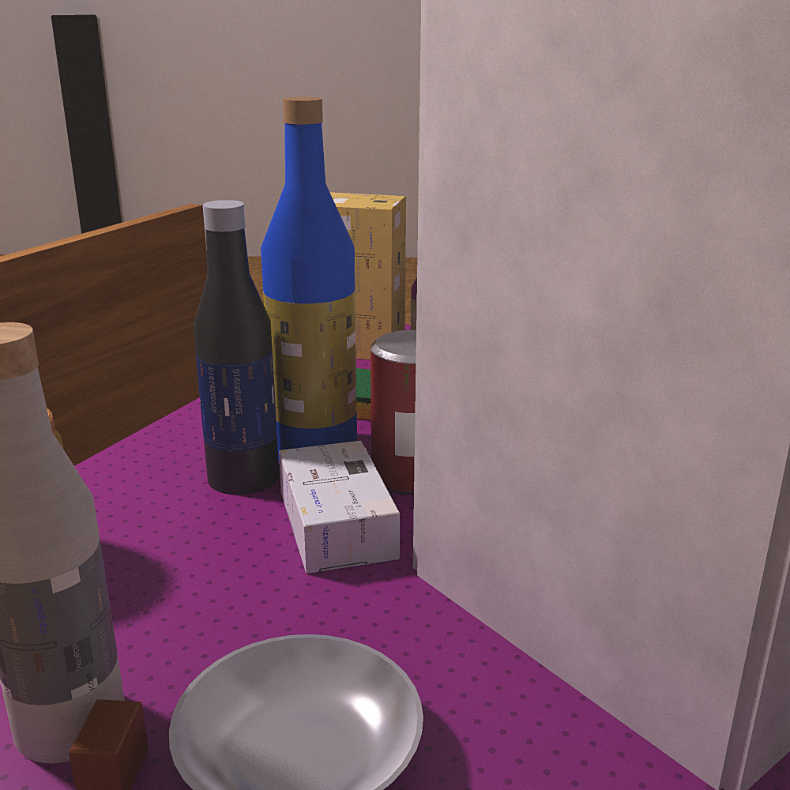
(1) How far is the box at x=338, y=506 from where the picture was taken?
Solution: 635 millimetres.
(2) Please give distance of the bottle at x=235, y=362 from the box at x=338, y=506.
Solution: 141 millimetres.
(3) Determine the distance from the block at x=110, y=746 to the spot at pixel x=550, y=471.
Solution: 267 millimetres.
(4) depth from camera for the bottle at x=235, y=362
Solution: 682 millimetres.
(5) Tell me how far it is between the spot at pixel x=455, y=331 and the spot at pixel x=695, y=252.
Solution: 171 millimetres.
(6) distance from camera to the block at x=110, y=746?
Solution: 438 millimetres.
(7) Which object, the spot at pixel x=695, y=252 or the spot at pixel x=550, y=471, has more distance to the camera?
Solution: The spot at pixel x=550, y=471.
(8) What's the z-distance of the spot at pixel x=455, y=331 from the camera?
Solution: 528 millimetres.
